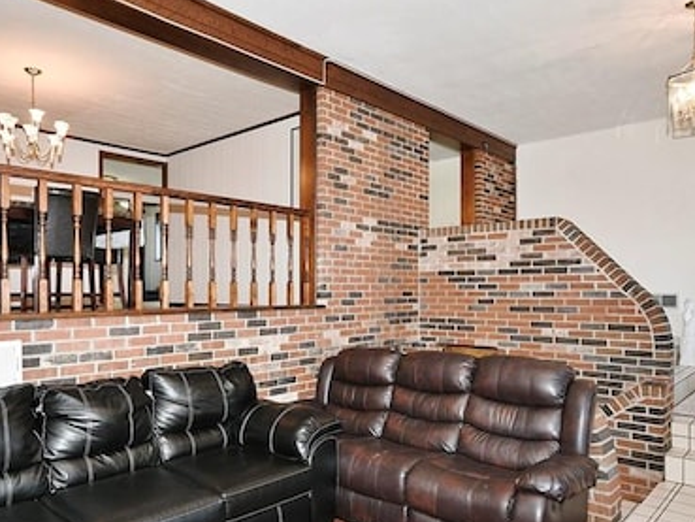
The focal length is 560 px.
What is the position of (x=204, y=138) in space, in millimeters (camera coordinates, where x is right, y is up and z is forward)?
(-1846, 1546, 7171)

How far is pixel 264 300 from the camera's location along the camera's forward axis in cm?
550

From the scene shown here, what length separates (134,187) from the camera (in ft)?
10.9

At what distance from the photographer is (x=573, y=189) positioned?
7.27 metres

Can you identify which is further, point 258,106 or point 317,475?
point 258,106

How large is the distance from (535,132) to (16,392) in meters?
6.33

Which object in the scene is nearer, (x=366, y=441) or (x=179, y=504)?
(x=179, y=504)

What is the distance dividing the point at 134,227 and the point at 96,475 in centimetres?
148

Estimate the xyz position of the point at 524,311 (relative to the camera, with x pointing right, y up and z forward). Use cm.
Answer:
(158, -47, 516)

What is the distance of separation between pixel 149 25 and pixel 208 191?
150 inches

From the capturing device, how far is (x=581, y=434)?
301 centimetres

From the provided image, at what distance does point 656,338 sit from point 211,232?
11.3 feet

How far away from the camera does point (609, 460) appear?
3.40m

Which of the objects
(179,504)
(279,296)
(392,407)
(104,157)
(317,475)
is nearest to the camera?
(179,504)

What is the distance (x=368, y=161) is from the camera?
5.19 metres

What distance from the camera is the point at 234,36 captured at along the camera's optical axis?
396 cm

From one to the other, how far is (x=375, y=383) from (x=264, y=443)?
3.12 feet

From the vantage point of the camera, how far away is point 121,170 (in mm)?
7645

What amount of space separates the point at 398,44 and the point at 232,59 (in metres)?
1.25

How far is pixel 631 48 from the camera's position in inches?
182

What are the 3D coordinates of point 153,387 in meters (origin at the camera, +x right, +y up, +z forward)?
(-1.10, -0.72, 3.05)

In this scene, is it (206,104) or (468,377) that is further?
(206,104)

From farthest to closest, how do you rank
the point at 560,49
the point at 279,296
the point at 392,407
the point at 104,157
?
the point at 104,157 → the point at 279,296 → the point at 560,49 → the point at 392,407
